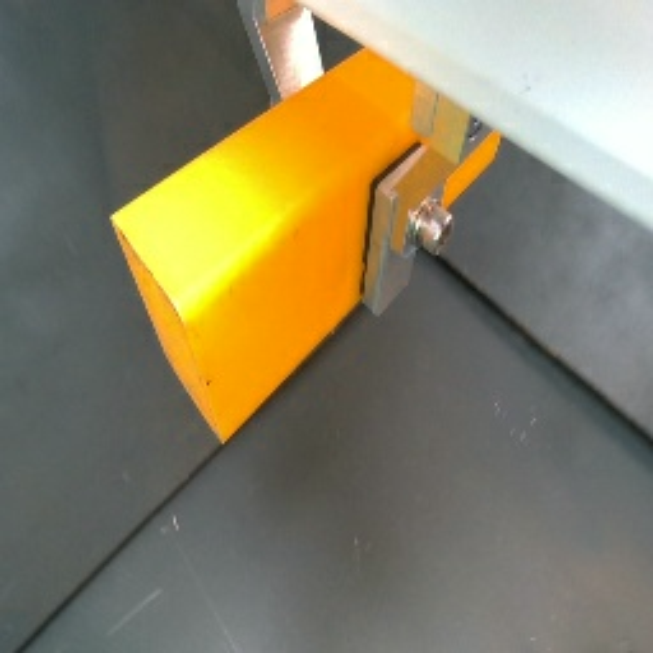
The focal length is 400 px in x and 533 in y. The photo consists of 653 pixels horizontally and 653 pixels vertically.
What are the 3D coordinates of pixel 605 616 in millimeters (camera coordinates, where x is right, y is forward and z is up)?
(159, 219, -119)

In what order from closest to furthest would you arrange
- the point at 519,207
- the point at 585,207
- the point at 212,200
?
1. the point at 212,200
2. the point at 585,207
3. the point at 519,207

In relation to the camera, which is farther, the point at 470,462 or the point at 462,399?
the point at 462,399

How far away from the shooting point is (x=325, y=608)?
8.59 inches

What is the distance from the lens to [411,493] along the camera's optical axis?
0.814ft

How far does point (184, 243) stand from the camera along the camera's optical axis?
0.315 feet

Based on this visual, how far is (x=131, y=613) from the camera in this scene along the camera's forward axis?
0.704 ft

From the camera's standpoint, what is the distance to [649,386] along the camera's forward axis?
0.853 ft

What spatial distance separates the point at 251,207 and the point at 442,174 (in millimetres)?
62

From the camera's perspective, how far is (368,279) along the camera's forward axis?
0.14 metres

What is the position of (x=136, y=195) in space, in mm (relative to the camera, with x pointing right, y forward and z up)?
(-100, 219, 56)

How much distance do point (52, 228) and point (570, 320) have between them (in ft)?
1.07

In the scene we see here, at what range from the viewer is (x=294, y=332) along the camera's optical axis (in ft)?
0.41

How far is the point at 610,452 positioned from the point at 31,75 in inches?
14.74

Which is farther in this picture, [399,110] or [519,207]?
[519,207]

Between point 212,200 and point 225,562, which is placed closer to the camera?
point 212,200

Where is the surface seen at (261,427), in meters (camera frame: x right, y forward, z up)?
(-0.038, 0.266, -0.049)

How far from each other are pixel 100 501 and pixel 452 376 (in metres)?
0.23

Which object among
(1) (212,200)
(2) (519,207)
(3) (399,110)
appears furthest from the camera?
(2) (519,207)

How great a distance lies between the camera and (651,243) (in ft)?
0.85

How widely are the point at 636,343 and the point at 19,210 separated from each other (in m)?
0.37

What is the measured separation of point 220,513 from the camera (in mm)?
240

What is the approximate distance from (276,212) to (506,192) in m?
0.26
